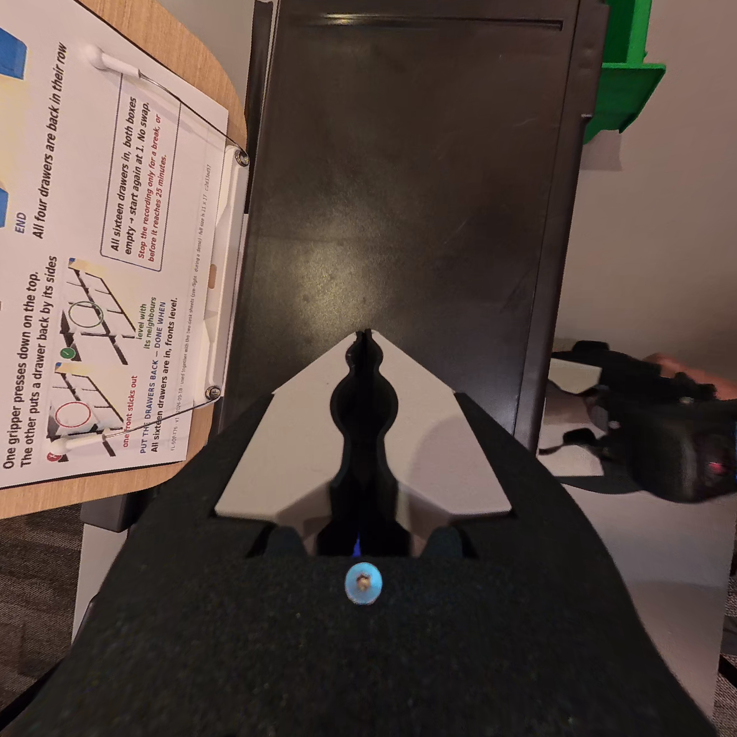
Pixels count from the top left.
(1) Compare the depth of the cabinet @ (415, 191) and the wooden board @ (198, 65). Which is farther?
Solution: wooden board
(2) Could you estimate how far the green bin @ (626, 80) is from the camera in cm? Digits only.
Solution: 25.7
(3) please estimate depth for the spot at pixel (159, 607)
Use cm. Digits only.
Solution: 4.9
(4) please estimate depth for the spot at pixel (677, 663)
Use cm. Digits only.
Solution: 33.4
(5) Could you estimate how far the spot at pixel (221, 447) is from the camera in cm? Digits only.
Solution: 7.8
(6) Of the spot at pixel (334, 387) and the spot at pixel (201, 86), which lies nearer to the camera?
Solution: spot at pixel (334, 387)
